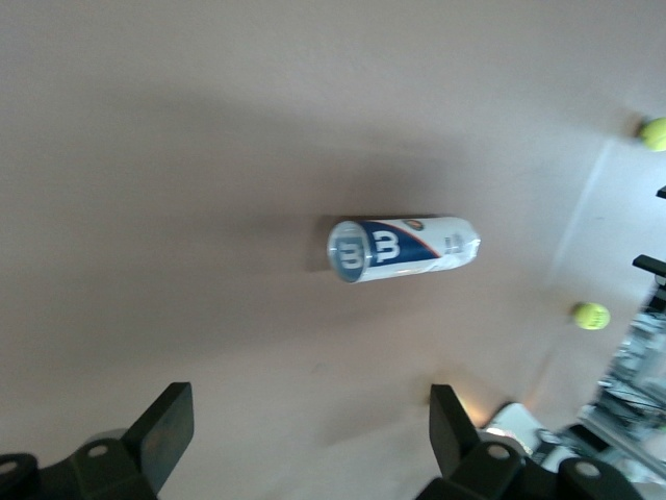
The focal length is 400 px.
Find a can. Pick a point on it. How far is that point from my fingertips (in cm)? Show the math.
Where the fingertips would meet: pixel (310, 407), depth ≈ 16.4 cm
Can: pixel (368, 250), depth ≈ 46.2 cm
Forward = object depth - fingertip depth = 46.2 - 16.4 = 29.8 cm
Right of the fingertips ≈ 4.8 cm
Down from the fingertips ≈ -6.7 cm
Straight-line distance = √(forward² + right² + down²) = √(29.8² + 4.8² + (-6.7)²) = 30.9 cm
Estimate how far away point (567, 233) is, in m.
0.867
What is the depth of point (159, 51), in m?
0.331
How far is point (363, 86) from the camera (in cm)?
45.0
